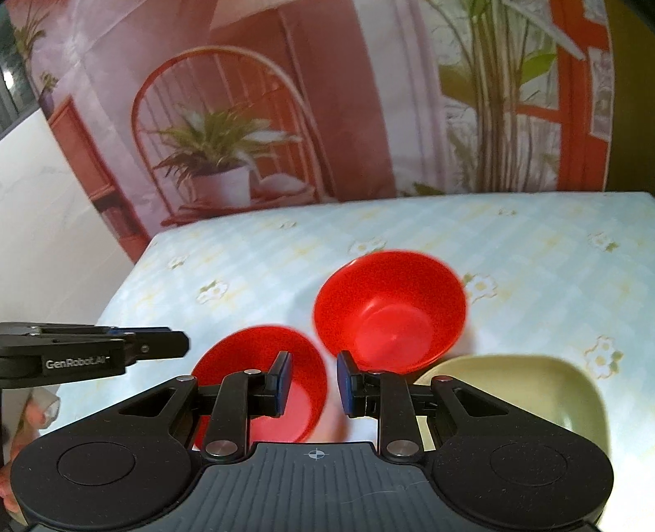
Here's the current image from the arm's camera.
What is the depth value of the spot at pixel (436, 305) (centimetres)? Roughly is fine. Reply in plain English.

The camera sees the spot at pixel (436, 305) at a depth of 25 cm.

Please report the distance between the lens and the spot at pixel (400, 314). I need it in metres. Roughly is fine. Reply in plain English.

The spot at pixel (400, 314) is at a depth of 0.27 m.

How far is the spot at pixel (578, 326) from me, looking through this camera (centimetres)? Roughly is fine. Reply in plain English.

The z-distance from the camera to the spot at pixel (578, 326) is 21 cm.

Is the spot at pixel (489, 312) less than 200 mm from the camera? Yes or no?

no

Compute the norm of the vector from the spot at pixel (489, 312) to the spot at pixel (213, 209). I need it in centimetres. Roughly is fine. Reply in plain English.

The vector from the spot at pixel (489, 312) to the spot at pixel (213, 209) has a length of 58 cm.

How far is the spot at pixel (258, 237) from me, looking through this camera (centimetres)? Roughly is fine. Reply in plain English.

The distance from the camera to the spot at pixel (258, 237) is 46 cm.

